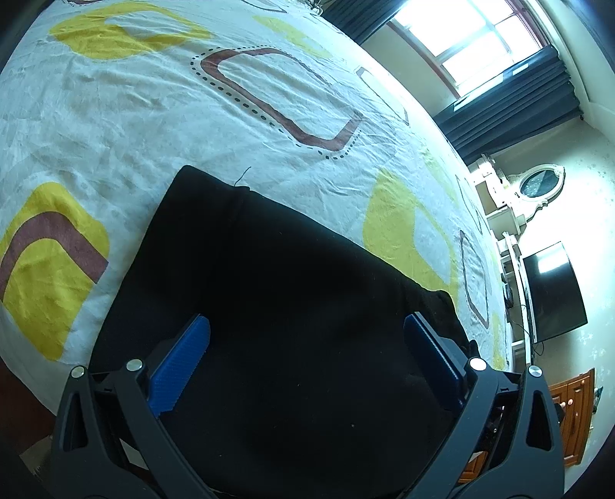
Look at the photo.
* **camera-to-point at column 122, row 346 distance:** 3.0 inches
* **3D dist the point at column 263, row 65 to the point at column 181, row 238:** 11.0 inches
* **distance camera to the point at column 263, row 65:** 9.7 inches
